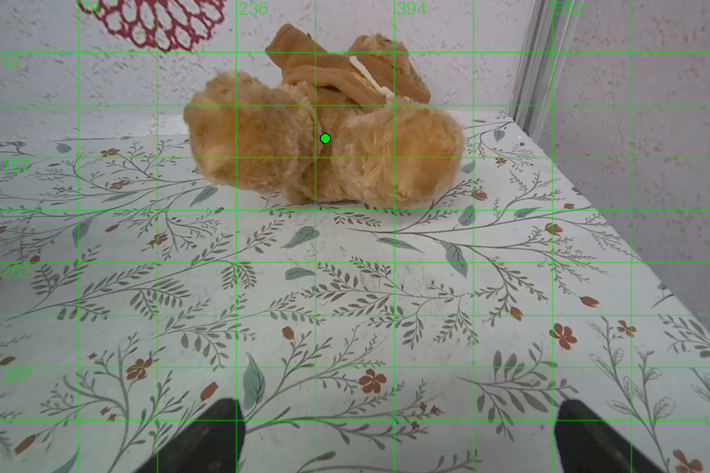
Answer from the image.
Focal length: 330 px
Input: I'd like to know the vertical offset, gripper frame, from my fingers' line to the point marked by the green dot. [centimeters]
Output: 3 centimeters up
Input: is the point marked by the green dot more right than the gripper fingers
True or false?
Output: False
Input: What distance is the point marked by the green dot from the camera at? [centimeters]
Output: 27 centimeters
